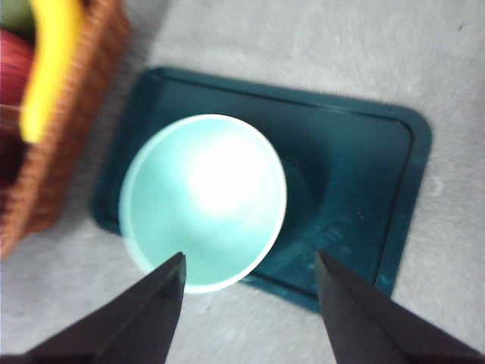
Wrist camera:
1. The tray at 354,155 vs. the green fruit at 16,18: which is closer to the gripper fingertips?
the tray
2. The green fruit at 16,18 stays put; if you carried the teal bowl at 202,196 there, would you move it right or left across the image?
left
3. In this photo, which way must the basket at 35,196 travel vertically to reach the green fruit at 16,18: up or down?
up
